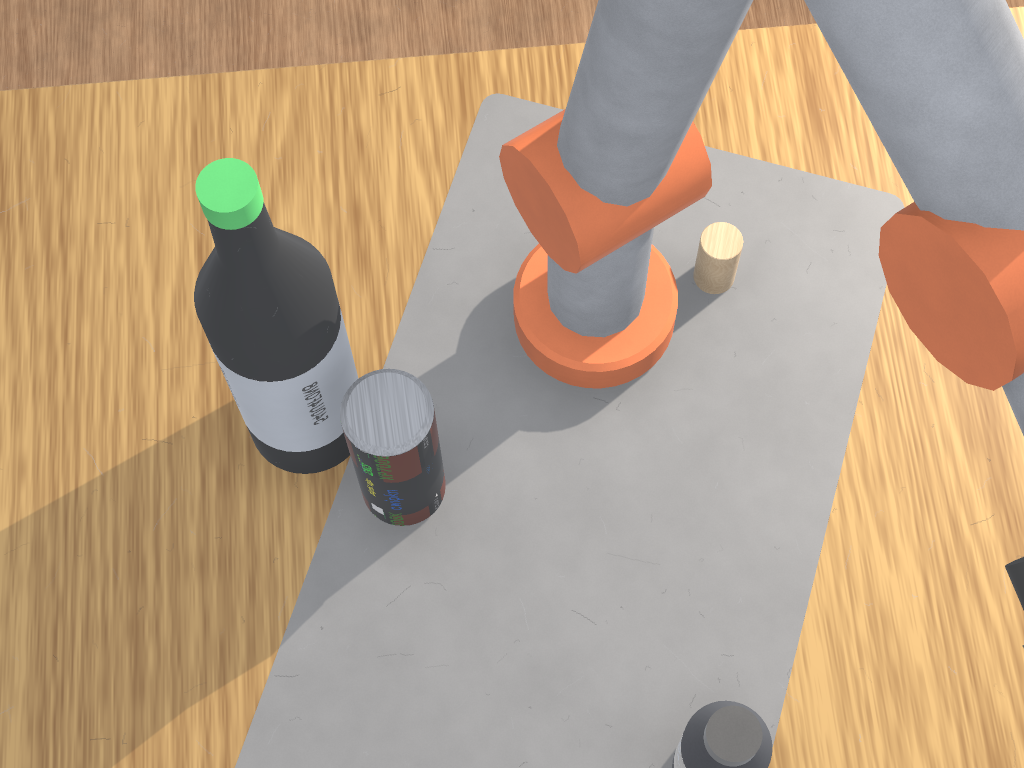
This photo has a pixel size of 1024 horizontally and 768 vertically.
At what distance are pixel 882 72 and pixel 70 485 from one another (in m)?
0.644

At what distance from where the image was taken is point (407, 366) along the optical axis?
1.069 meters

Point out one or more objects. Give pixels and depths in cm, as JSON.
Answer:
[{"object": "cylinder", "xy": [718, 257], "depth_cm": 104.1}, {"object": "can", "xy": [394, 446], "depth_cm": 90.4}]

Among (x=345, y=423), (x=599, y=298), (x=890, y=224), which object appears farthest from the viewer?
(x=599, y=298)

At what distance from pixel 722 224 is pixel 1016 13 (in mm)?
305

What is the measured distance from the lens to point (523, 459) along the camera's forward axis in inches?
41.05

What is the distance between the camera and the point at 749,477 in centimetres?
103.6

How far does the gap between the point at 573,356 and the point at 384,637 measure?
0.212 metres

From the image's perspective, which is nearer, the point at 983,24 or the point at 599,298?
the point at 983,24

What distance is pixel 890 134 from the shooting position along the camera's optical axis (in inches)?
23.82

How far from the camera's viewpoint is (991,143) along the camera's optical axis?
592 mm

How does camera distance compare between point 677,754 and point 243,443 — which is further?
point 243,443

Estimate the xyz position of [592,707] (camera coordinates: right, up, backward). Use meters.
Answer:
(0.048, -0.195, -0.980)

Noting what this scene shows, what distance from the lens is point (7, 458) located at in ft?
3.440

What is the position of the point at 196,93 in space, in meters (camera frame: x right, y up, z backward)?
(-0.224, 0.206, -1.155)

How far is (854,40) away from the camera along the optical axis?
1.887ft

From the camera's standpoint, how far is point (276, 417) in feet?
3.124

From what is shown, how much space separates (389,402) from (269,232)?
0.465 feet
